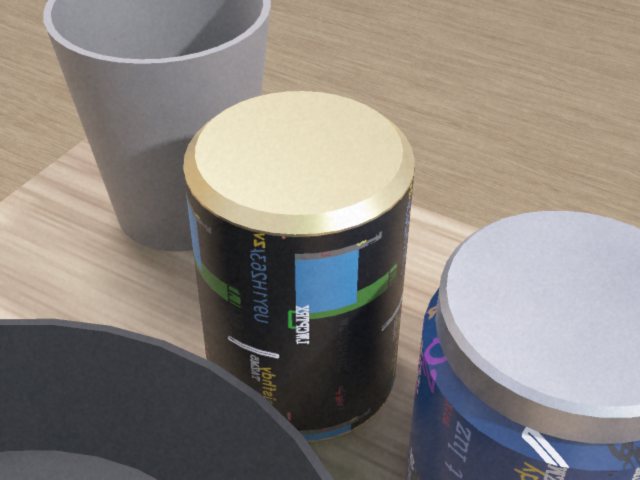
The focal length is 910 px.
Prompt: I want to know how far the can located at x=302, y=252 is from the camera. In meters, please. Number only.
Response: 0.27

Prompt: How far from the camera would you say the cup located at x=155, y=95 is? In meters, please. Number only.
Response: 0.34

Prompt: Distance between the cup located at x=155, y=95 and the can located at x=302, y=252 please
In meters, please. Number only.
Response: 0.11

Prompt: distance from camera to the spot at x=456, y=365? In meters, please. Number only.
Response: 0.25

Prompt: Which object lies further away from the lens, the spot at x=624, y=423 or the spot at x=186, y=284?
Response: spot at x=186, y=284

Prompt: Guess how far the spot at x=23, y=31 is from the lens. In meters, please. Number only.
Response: 1.84

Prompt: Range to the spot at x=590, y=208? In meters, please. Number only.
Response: 1.43

